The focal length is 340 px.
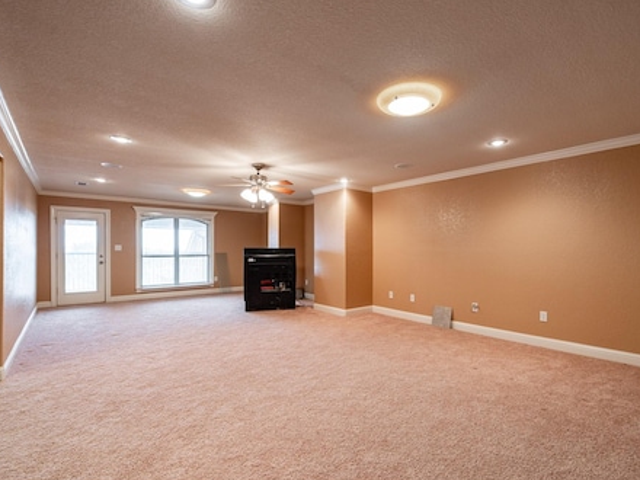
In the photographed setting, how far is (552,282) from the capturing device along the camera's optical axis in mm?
3857

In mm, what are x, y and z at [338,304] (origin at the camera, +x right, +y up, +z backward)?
(375, -1204, -6143)

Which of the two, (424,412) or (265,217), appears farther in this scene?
(265,217)

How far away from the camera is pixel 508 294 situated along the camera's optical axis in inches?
169

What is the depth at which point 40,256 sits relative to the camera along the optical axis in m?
7.30

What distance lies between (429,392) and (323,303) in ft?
12.7

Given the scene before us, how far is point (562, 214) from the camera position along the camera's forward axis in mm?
3776

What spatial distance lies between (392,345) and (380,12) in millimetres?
3552

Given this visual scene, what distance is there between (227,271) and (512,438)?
8.18 meters

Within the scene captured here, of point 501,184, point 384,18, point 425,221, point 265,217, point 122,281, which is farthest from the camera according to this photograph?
point 265,217

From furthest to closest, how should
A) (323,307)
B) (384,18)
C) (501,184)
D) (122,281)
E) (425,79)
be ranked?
(122,281) > (323,307) > (501,184) > (425,79) > (384,18)

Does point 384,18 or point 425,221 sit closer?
point 384,18

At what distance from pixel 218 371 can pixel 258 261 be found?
3.50 m

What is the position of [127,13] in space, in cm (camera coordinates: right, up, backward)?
(-94, 112, -183)

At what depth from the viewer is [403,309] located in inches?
226

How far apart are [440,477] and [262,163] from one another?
4.07 metres

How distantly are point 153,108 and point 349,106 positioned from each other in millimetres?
1648

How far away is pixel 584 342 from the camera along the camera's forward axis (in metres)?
3.55

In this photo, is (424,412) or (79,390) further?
(79,390)

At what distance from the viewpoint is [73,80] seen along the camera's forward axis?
2594 millimetres

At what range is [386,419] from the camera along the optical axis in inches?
92.1

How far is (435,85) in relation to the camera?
237cm

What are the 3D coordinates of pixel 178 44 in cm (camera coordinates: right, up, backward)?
(-80, 112, -207)
